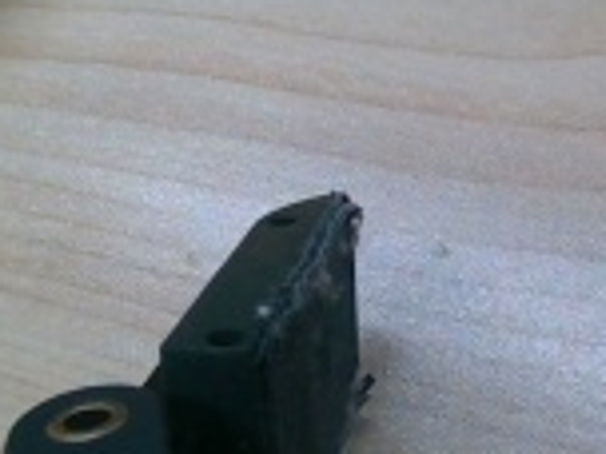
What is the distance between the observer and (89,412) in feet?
0.222

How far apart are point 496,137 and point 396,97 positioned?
16 mm

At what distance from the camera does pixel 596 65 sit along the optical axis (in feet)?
0.410

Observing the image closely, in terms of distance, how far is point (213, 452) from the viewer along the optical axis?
0.069 metres

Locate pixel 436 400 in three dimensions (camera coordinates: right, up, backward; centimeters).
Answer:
(1.6, -2.1, -10.4)

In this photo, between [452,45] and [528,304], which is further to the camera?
[452,45]

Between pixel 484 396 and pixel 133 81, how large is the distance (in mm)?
72

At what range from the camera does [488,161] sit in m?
0.120

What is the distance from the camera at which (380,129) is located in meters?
0.126

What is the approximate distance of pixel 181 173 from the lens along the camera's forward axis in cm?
12.9

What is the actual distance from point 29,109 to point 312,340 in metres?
0.078

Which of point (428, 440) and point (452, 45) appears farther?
point (452, 45)

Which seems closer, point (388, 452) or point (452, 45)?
point (388, 452)

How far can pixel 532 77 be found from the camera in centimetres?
12.6

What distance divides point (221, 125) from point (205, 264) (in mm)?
23

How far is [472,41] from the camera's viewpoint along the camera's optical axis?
0.131 m

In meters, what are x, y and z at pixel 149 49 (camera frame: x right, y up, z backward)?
(-0.022, 0.027, -0.142)

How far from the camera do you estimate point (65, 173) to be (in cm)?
13.2

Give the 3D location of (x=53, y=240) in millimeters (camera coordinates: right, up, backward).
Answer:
(-32, -2, -126)

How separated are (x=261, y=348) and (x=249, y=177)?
0.202 ft
